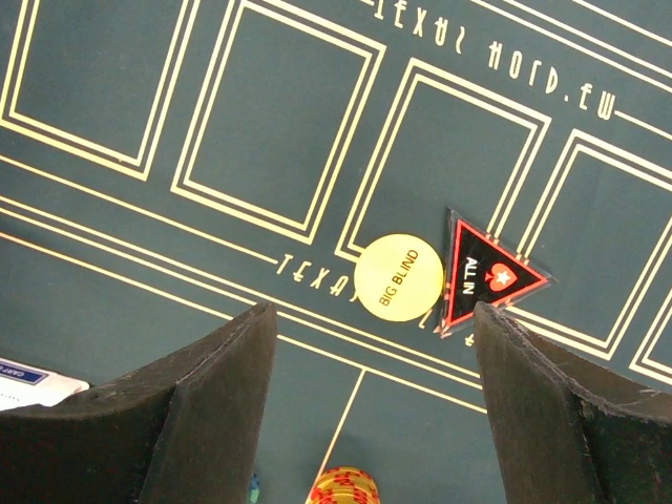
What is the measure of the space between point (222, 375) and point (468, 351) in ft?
0.60

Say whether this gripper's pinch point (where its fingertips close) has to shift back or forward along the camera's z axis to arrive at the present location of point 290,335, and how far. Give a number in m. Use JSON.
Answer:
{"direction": "forward", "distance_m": 0.112}

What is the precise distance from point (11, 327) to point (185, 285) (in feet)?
0.34

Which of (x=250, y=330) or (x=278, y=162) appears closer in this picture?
(x=250, y=330)

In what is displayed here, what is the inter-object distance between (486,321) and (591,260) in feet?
0.47

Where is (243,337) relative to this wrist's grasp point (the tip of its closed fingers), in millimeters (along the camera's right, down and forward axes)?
(-35, -7, -32)

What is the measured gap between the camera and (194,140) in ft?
0.79

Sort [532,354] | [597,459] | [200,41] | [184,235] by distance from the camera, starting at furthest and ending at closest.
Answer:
[184,235] > [200,41] > [532,354] > [597,459]

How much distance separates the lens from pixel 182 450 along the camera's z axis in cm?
8.2

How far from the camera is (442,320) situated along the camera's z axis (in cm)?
24.5

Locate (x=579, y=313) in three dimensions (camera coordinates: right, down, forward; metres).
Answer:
(0.137, 0.035, 0.244)

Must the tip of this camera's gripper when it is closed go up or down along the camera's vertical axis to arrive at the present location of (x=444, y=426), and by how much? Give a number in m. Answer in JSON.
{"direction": "down", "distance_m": 0.076}

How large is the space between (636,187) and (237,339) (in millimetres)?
224

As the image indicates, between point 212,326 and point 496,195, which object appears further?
point 212,326

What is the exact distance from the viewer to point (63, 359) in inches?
10.68

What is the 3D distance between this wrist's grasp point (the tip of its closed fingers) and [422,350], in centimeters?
11.7

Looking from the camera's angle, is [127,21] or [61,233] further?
[61,233]

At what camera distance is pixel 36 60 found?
0.24 meters

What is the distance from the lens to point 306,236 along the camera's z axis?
9.72 inches

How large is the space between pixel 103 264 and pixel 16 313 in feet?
0.19

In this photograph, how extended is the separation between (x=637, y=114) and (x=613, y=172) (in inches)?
1.22

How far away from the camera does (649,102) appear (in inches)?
8.64

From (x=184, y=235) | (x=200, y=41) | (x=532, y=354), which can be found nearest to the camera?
(x=532, y=354)

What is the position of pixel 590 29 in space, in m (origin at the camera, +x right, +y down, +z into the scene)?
(0.126, -0.111, 0.216)

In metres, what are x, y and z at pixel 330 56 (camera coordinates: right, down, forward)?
(-0.003, -0.097, 0.228)

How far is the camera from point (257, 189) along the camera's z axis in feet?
0.80

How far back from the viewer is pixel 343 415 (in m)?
0.27
